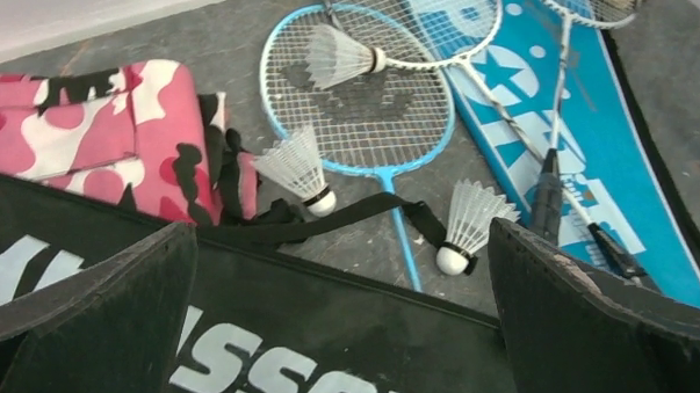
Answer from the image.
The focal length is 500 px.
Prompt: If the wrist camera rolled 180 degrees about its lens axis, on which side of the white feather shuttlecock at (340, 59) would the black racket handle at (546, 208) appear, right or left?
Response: left

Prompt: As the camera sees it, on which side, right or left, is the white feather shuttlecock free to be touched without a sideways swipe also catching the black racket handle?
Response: left

